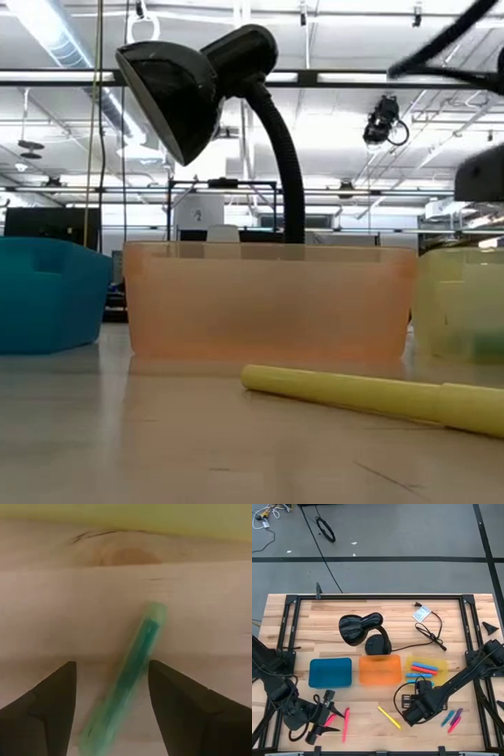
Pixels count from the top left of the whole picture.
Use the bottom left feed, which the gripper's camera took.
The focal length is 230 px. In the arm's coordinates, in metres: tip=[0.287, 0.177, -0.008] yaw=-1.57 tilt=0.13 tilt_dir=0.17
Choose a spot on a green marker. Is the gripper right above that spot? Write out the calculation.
Green marker: at (129, 668)
Spot straight below the gripper: (114, 666)
Error right in the image ≈ 0.008 m
Error up in the image ≈ -0.001 m
Image right, in the arm's axes = (cos(yaw), sin(yaw)) = (cos(-1.57), sin(-1.57)) = (0.001, -1.000)
Image up, in the arm's axes = (-sin(yaw), cos(yaw)) = (1.000, 0.001)
Move = error right × image right + error up × image up = 0.008 × (0.001, -1.000) + (-0.001) × (1.000, 0.001) = (-0.001, -0.008) m
Target = tip + move = (0.287, 0.177) + (-0.001, -0.008) = (0.286, 0.169) m
Length of the move = √((-0.001)² + (-0.008)²) = 0.008 m
Lined up (within 0.02 m)? 0.008 < 0.02, so yes
